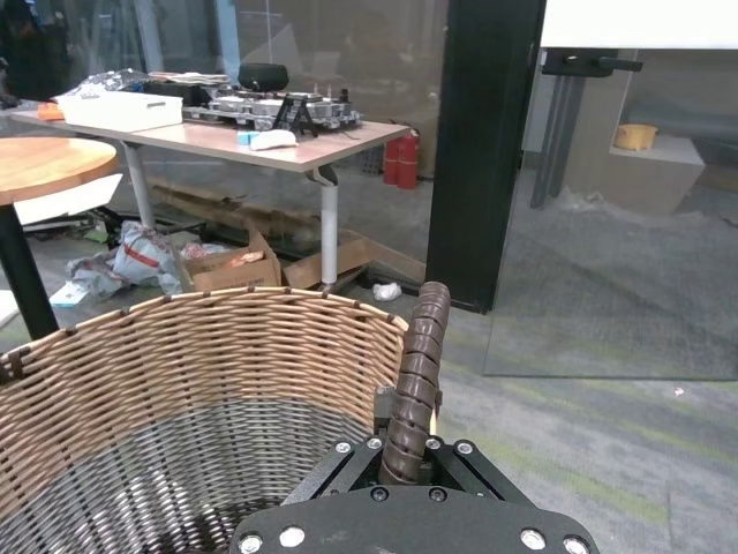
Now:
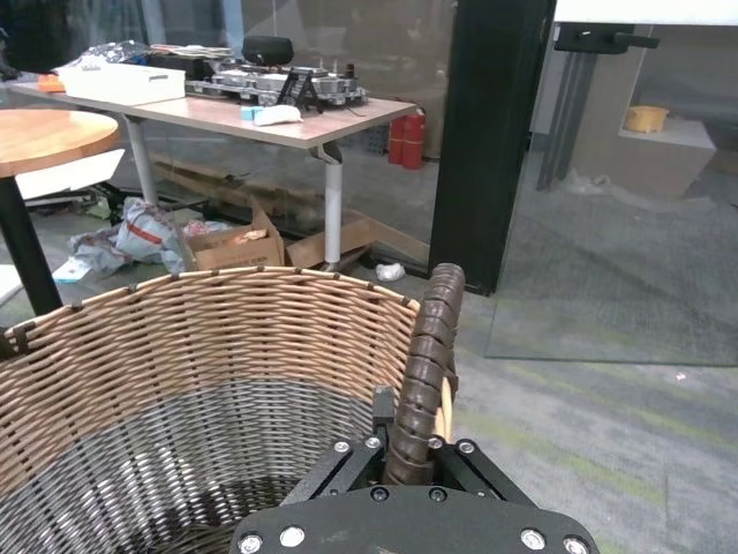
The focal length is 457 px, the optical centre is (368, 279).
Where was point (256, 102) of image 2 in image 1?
[252, 127]
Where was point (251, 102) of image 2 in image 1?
[248, 127]
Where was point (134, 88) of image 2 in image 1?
[132, 115]
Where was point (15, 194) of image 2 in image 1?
[14, 221]
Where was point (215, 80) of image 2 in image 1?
[211, 106]
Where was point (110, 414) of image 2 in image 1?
[103, 438]
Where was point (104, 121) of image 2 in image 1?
[102, 148]
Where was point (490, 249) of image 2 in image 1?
[486, 267]
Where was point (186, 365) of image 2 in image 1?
[179, 386]
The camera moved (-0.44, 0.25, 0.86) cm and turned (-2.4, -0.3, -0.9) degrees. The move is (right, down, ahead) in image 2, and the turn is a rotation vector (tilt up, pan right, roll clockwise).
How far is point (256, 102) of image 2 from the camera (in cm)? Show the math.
Match in image 1: (252, 127)
Lens distortion: small
With the camera's turn undone = (252, 127) rotated by (2.4, 0.3, 0.9) degrees = (255, 104)
Shift in y = 104 − 102 = 2 px, too small to triangulate
Estimated depth ≈ 148.3 cm
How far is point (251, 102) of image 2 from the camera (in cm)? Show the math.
Match in image 1: (248, 127)
Lens distortion: small
With the camera's turn undone = (248, 127) rotated by (2.4, 0.3, 0.9) degrees = (251, 104)
Shift in y = 104 − 102 = 2 px, too small to triangulate
Estimated depth ≈ 149.5 cm
